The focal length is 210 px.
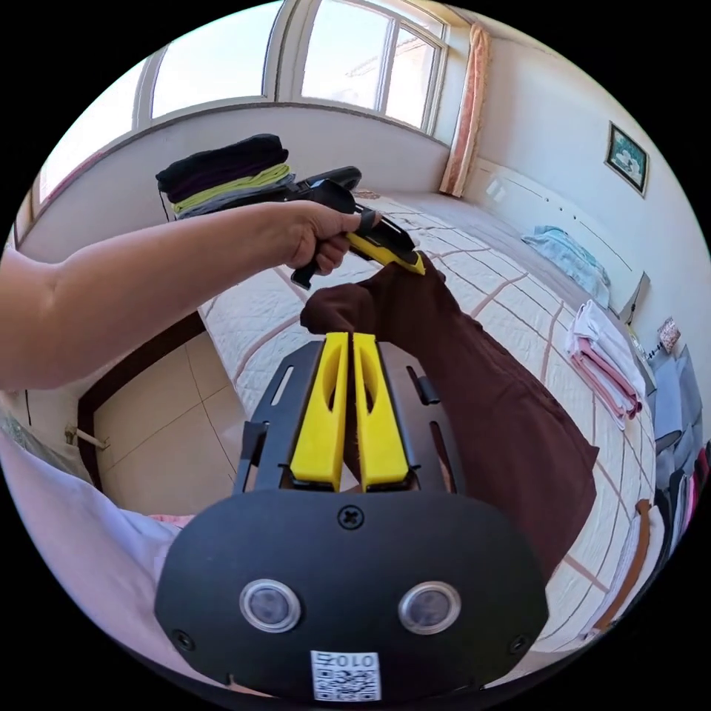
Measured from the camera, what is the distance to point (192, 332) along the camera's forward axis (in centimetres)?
104.9

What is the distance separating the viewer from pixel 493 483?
0.192 metres

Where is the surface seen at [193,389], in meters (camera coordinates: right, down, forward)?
(-0.852, 0.140, 0.884)

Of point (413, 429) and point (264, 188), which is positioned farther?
point (264, 188)

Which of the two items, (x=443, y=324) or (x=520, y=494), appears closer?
(x=520, y=494)

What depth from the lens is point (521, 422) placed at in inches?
9.42

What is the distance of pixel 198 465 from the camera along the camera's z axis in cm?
68.8

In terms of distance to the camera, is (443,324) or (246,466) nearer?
(246,466)

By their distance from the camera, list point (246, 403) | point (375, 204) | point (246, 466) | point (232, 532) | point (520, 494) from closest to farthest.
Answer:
point (232, 532)
point (246, 466)
point (520, 494)
point (246, 403)
point (375, 204)

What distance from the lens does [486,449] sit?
0.711 feet

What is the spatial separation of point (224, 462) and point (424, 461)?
3.171 ft

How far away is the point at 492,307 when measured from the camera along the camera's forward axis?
1.397ft

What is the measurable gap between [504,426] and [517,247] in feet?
4.078

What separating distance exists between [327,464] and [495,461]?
0.249m

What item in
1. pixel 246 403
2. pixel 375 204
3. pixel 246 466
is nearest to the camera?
pixel 246 466

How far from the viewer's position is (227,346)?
338 millimetres

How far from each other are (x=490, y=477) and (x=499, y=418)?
8.5 centimetres

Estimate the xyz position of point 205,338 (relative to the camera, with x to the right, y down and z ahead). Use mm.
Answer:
(-928, -153, 1073)

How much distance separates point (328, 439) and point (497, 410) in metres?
0.278

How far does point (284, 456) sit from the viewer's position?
64mm

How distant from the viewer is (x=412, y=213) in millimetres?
823

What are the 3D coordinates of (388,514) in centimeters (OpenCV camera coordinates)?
(0.8, 3.9, 4.5)

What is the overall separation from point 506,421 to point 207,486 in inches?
40.74
